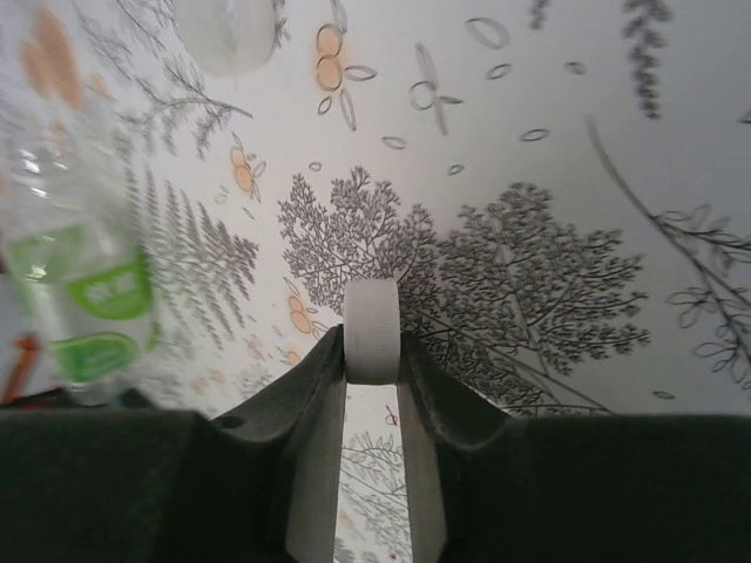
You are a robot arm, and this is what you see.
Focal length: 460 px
1. What would the green-labelled bottle measure tip to tip (inches)? Roughly is fine. Format: JSON
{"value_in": 8}
2. How far off is the green-labelled bottle from whoever took this picture (inches)? Roughly is fine. Format: JSON
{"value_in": 10}
